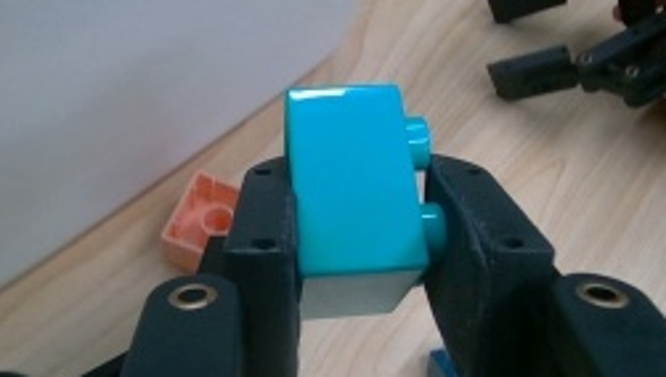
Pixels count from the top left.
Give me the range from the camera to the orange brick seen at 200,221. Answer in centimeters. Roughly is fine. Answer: 22 cm
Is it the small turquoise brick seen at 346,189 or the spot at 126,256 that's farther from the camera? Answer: the spot at 126,256
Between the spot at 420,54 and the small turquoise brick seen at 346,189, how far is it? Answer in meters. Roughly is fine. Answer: 0.23 m
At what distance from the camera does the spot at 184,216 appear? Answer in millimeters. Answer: 215 mm
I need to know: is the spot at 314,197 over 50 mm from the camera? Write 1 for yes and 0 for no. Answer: 1
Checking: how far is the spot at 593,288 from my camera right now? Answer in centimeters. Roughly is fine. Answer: 7 cm
